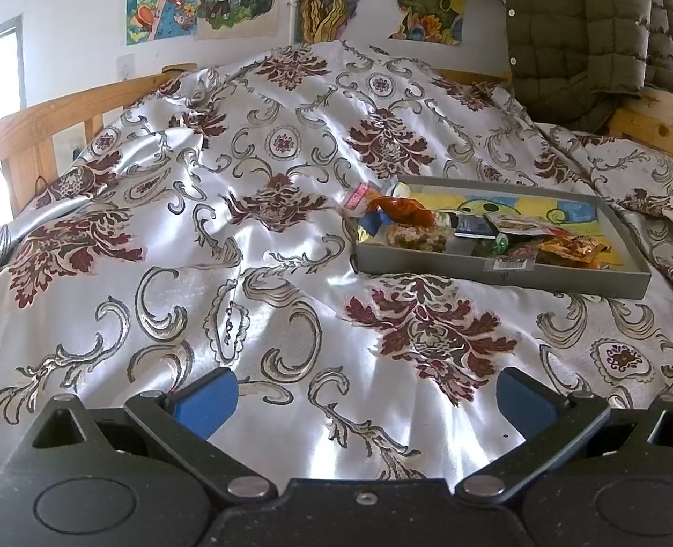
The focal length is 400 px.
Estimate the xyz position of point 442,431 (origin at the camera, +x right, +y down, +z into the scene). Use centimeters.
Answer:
(7.0, 10.7, 25.0)

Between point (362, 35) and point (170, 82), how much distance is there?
61.3cm

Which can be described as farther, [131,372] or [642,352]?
[642,352]

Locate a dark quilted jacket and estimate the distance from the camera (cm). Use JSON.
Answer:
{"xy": [593, 22], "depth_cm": 64.2}

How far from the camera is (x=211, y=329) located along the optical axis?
0.895ft

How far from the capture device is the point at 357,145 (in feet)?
2.296

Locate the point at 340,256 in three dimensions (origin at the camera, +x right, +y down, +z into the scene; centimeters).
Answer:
(0.4, -2.0, 45.9)

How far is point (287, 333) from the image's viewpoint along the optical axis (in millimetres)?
322

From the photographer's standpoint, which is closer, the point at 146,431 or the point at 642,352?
the point at 146,431

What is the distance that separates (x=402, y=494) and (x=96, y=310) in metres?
0.275

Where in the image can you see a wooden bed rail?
(19, 128)

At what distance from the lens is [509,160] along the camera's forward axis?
71.9 cm

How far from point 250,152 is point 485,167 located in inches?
16.70

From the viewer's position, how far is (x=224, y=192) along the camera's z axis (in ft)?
1.839

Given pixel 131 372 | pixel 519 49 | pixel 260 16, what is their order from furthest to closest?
1. pixel 260 16
2. pixel 519 49
3. pixel 131 372

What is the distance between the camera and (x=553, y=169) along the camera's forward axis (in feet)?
2.277

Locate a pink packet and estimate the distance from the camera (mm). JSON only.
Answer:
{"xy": [360, 197], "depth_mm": 527}

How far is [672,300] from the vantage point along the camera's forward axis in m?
0.362

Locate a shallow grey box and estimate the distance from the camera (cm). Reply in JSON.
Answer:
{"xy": [502, 276], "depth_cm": 41.0}

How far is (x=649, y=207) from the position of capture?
474 millimetres

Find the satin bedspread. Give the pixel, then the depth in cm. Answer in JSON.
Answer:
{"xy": [254, 237], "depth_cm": 42.5}

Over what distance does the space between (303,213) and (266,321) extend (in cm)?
22.1
